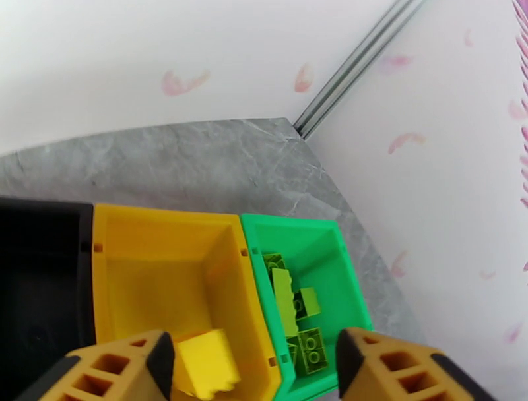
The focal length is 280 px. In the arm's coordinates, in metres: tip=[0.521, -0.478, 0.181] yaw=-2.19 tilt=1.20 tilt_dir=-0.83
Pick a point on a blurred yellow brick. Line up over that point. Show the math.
Blurred yellow brick: at (202, 366)
Where the gripper would land: (189, 360)
Offset right in the picture ≈ 0.010 m
Offset up in the picture ≈ -0.003 m
Picture right, in the arm's axes = (cos(yaw), sin(yaw)) = (cos(-2.19), sin(-2.19)) = (-0.580, -0.814)
Picture up, in the arm's axes = (-sin(yaw), cos(yaw)) = (0.814, -0.580)
Move = offset right × picture right + offset up × picture up = 0.010 × (-0.580, -0.814) + (-0.003) × (0.814, -0.580) = (-0.008, -0.006) m
Target = tip + move = (0.521, -0.478) + (-0.008, -0.006) = (0.513, -0.484) m
Length of the move = √((-0.008)² + (-0.006)²) = 0.010 m
Lined up to begin with (within 0.02 m)? 0.010 < 0.02, so yes
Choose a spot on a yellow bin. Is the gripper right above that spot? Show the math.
Yellow bin: at (165, 217)
Where the gripper would land: (189, 360)
Offset right in the picture ≈ -0.031 m
Offset up in the picture ≈ 0.100 m
Picture right, in the arm's axes = (cos(yaw), sin(yaw)) = (cos(-2.19), sin(-2.19)) = (-0.580, -0.814)
Picture up, in the arm's axes = (-sin(yaw), cos(yaw)) = (0.814, -0.580)
Move = offset right × picture right + offset up × picture up = -0.031 × (-0.580, -0.814) + 0.100 × (0.814, -0.580) = (0.099, -0.033) m
Target = tip + move = (0.521, -0.478) + (0.099, -0.033) = (0.620, -0.511) m
Length of the move = √(0.099² + (-0.033)²) = 0.104 m
Lined up (within 0.02 m)? 0.104 ≥ 0.02, so no
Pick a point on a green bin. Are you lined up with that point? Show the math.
Green bin: at (290, 228)
Where the gripper would land: (189, 360)
Offset right in the picture ≈ 0.085 m
Offset up in the picture ≈ 0.128 m
Picture right, in the arm's axes = (cos(yaw), sin(yaw)) = (cos(-2.19), sin(-2.19)) = (-0.580, -0.814)
Picture up, in the arm's axes = (-sin(yaw), cos(yaw)) = (0.814, -0.580)
Move = offset right × picture right + offset up × picture up = 0.085 × (-0.580, -0.814) + 0.128 × (0.814, -0.580) = (0.055, -0.143) m
Target = tip + move = (0.521, -0.478) + (0.055, -0.143) = (0.576, -0.621) m
Length of the move = √(0.055² + (-0.143)²) = 0.153 m
Lined up (within 0.02 m)? 0.153 ≥ 0.02, so no
